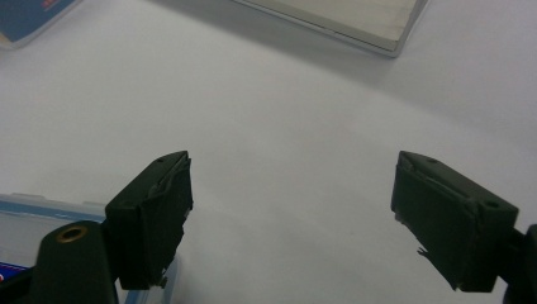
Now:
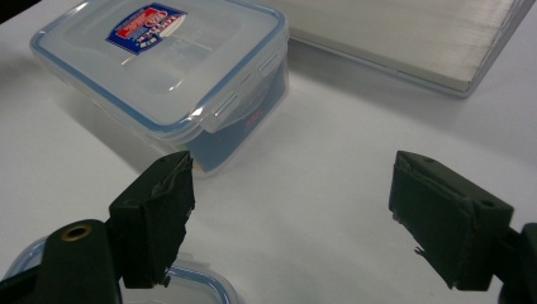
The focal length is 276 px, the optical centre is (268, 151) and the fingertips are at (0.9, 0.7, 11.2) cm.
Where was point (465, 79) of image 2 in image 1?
[393, 38]
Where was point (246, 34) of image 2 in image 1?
out of view
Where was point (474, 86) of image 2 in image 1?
[401, 45]
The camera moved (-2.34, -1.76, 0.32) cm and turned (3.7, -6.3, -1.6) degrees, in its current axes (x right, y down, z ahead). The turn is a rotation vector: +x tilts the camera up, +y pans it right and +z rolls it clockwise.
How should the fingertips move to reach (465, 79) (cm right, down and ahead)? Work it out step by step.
Match in image 1: (393, 38)
Lens distortion: small
With the camera's turn undone = (393, 38) rotated by (-3.7, 6.3, 1.6) degrees = (431, 56)
Parallax in x = 431 - 465 = -34 px
Pixels from centre = 431 - 268 = 163 px
Depth = (focal length · move right - pixels from centre · move ahead) / parallax = (276 · (-2.34) - 163 · 0.32) / (-34) = (-645.84 - 52.16) / (-34) = -698 / (-34) = 20.5 cm
Right of the camera ≈ 14.8 cm
Down from the camera ≈ -5.4 cm
Offset = (right, down, depth) - fingertips = (14.8, -5.4, 20.5) - (0.9, 0.7, 11.2) = (13.9, -6.1, 9.3) cm
If I closed now, would that point be between the fingertips? no
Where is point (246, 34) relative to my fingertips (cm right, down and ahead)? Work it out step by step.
Match in image 1: out of view, so can't triangulate
Depth by eye ≈ 18.2 cm
Right of the camera = (x - centre x) · depth / focal length = (246 - 268) · 18.2 / 276 = -1.5 cm
Down from the camera = (y - centre y) · depth / focal length = (34 - 151) · 18.2 / 276 = -7.7 cm
Offset = (right, down, depth) - fingertips = (-1.5, -7.7, 18.2) - (0.9, 0.7, 11.2) = (-2.4, -8.4, 7.0) cm
If I closed now, would that point be between the fingertips? no
